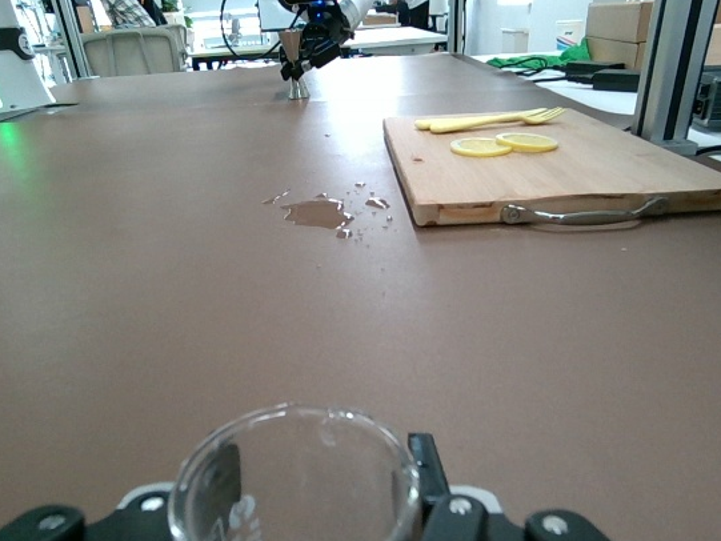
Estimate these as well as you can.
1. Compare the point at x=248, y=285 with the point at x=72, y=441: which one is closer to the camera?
The point at x=72, y=441
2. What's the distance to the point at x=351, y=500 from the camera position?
5.3 inches
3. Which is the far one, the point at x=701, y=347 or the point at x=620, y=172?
The point at x=620, y=172
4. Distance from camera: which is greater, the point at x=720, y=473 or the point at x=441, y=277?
The point at x=441, y=277
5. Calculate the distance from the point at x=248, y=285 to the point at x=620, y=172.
11.9 inches
